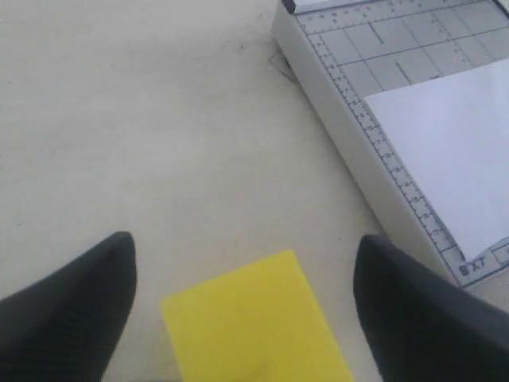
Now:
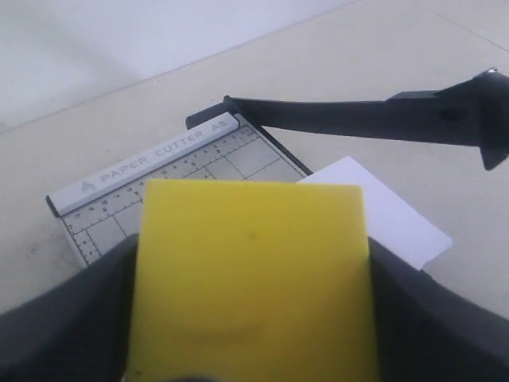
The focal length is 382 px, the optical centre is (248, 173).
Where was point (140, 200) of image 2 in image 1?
[367, 23]
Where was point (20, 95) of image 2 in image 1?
out of view
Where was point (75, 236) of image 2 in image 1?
[310, 37]
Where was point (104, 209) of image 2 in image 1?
[334, 21]
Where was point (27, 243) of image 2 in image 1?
[236, 39]
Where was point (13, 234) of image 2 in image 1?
[223, 27]
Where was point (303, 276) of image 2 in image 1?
out of view
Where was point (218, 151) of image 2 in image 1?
[444, 1]
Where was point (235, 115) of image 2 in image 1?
out of view
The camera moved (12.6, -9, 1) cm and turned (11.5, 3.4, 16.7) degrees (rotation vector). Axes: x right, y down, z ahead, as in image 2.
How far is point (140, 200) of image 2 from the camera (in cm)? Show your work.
Match in image 1: (367, 23)
Lens distortion: small
Corrected for the turn = (367, 23) rotated by (-11.5, -3.4, -16.7) degrees = (303, 84)
Disparity in x = 303 − 140 = 163 px
Pixels from centre = 303 − 248 = 55 px
Depth = (focal length × move right − pixels from centre × move ahead) / disparity = (382 × 12.6 − 55 × 1) / 163 = (4813.2 − 55) / 163 = 4758.2 / 163 = 29.2 cm
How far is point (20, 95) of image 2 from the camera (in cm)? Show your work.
Match in image 1: out of view, so can't triangulate
Estimated depth ≈ 37.0 cm
